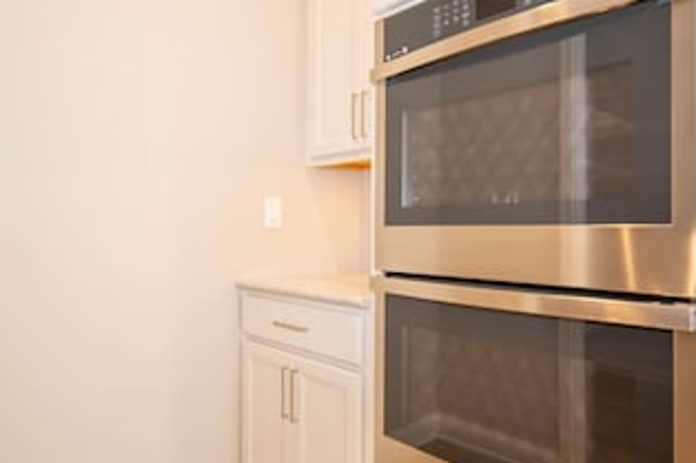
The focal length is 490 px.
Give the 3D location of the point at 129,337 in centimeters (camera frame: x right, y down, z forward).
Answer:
(-72, 35, 166)

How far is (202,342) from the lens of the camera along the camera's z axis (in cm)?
183

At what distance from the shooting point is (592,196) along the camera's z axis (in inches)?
34.8

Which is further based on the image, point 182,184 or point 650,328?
point 182,184

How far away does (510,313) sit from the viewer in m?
1.02

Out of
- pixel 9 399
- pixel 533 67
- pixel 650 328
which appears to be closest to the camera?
pixel 650 328

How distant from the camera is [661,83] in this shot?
80cm

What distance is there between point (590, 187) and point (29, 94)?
153 cm

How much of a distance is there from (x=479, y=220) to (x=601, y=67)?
1.24 ft

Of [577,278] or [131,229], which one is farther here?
[131,229]

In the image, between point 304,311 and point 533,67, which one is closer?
point 533,67

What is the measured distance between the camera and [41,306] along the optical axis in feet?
4.92

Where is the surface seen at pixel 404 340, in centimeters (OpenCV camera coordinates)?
(15, 27, 125)

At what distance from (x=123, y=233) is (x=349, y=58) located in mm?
1026

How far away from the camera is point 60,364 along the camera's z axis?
1531mm

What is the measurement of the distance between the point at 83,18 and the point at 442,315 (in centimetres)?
142

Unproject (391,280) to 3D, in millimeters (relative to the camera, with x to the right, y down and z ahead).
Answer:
(116, 123, 1271)

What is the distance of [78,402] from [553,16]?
1.66m

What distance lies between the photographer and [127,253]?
1.66 meters

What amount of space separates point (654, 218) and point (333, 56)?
4.72ft

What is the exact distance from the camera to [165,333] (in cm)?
174

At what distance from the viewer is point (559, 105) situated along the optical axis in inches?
36.7

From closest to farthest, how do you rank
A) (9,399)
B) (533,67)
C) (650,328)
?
1. (650,328)
2. (533,67)
3. (9,399)
